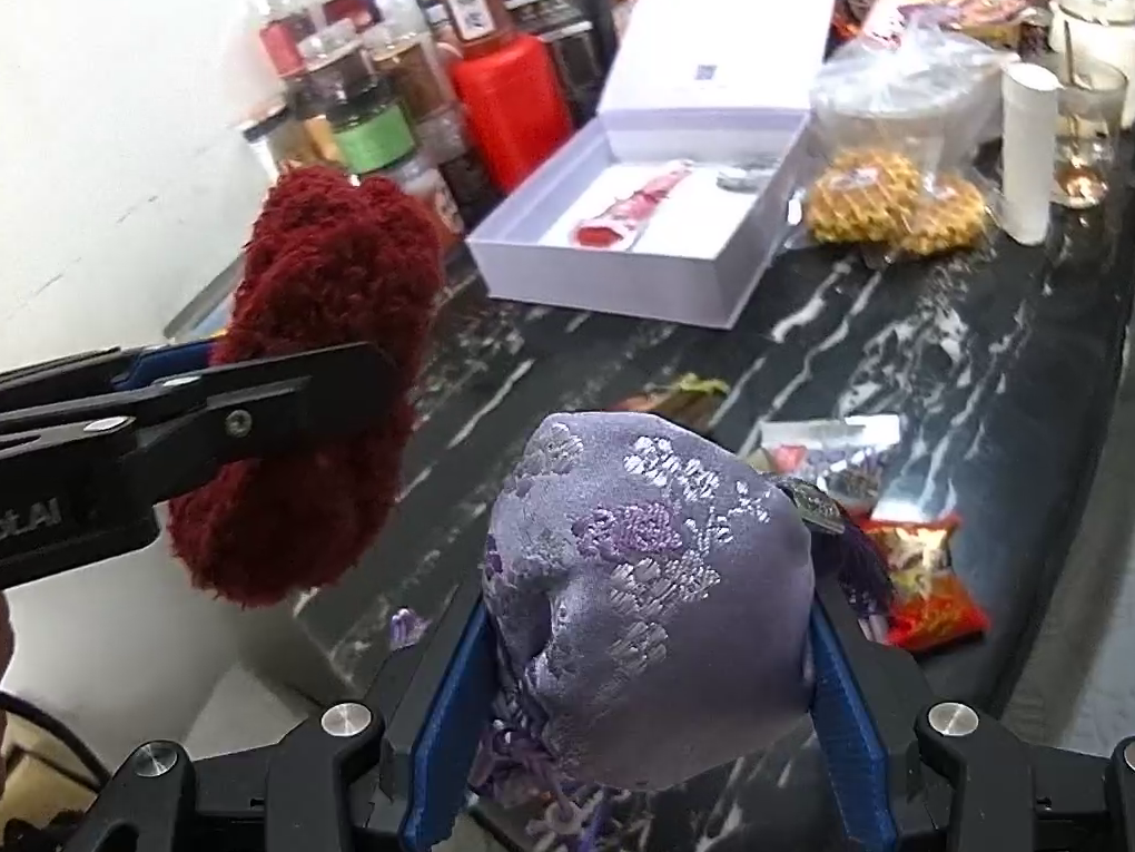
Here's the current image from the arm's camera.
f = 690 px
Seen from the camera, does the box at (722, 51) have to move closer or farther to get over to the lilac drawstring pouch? closer
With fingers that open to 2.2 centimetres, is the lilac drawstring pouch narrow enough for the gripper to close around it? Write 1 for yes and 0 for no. 0
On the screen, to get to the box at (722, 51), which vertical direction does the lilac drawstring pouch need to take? up
